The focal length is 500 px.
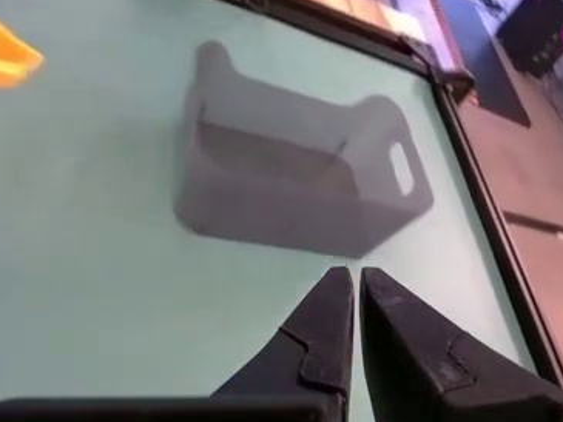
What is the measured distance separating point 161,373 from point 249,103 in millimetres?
237

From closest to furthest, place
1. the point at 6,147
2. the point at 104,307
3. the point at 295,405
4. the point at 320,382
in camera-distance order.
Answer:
the point at 295,405 < the point at 320,382 < the point at 104,307 < the point at 6,147

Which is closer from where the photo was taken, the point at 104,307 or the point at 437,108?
the point at 104,307

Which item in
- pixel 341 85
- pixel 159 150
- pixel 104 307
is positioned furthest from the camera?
pixel 341 85

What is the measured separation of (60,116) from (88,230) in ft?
0.339

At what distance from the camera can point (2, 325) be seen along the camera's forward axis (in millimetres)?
289

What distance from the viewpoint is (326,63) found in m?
0.599

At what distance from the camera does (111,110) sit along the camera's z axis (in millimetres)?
416

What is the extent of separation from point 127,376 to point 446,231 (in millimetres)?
343

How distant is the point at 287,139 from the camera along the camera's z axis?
477mm

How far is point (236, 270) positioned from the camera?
0.376 m

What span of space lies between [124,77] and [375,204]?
24.6 centimetres

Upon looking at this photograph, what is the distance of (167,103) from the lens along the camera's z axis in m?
0.447

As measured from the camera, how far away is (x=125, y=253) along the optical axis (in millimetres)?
347

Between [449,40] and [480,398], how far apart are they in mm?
3137

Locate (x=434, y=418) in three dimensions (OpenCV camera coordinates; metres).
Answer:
(0.019, 0.026, 0.061)

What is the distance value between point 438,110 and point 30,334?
0.538m

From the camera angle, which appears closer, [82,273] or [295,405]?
[295,405]

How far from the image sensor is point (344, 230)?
0.388 m

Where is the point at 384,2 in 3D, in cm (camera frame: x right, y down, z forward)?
(56.2, -113.1, 268.1)

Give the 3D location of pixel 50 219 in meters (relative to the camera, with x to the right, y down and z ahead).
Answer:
(-0.150, 0.006, 0.339)

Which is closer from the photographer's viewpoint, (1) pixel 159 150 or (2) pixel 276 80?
(1) pixel 159 150

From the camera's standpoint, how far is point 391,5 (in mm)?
2704
